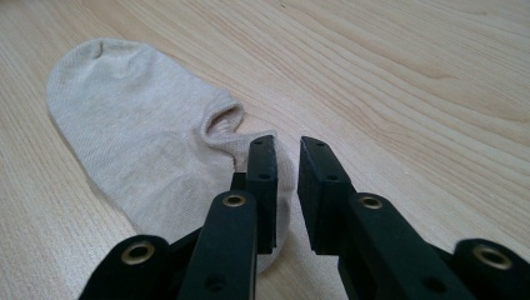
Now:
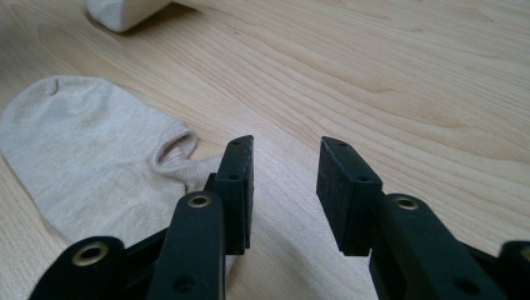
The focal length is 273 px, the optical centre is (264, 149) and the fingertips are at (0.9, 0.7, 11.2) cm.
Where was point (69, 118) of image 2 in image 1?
[114, 81]
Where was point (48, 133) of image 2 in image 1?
[94, 95]
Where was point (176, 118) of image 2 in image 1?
[222, 89]
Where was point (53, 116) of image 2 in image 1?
[98, 79]
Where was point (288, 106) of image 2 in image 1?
[338, 86]
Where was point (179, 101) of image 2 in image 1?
[223, 73]
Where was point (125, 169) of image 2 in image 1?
[172, 137]
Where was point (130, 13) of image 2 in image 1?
out of view
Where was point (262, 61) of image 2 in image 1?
[310, 37]
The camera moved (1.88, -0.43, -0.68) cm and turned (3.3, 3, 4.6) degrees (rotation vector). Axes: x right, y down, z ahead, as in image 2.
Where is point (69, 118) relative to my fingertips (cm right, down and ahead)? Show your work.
In image 1: (114, 81)
Lens distortion: small
Without the rotation = (114, 81) rotated by (-3.3, -3, -4.6) degrees = (92, 109)
Parallax in x = 92 - 69 = 23 px
Pixels from centre = 92 - 264 = -172 px
Depth = (focal length · move right - pixels from centre · move ahead) / parallax = (273 · 1.88 - (-172) · (-0.68)) / 23 = (513.24 - 116.96) / 23 = 396.28 / 23 = 17.2 cm
Right of the camera = (x - centre x) · depth / focal length = (69 - 264) · 17.2 / 273 = -12.3 cm
Down from the camera = (y - centre y) · depth / focal length = (118 - 149) · 17.2 / 273 = -2.0 cm
From the fingertips = (right, down, depth) - fingertips = (-12.3, -2.0, 17.2) - (0.9, 0.7, 11.2) = (-13.2, -2.7, 6.0) cm
Would the fingertips close on that exact spot? no
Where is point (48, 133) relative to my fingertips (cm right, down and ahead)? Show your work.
In image 1: (94, 95)
Lens distortion: small
Without the rotation = (94, 95) rotated by (-3.3, -3, -4.6) degrees = (72, 124)
Parallax in x = 72 - 48 = 24 px
Pixels from centre = 72 - 264 = -192 px
Depth = (focal length · move right - pixels from centre · move ahead) / parallax = (273 · 1.88 - (-192) · (-0.68)) / 24 = (513.24 - 130.56) / 24 = 382.68 / 24 = 15.9 cm
Right of the camera ≈ -12.8 cm
Down from the camera ≈ -1.0 cm
From the fingertips = (right, down, depth) - fingertips = (-12.8, -1.0, 15.9) - (0.9, 0.7, 11.2) = (-13.7, -1.7, 4.7) cm
Would the fingertips close on that exact spot? no
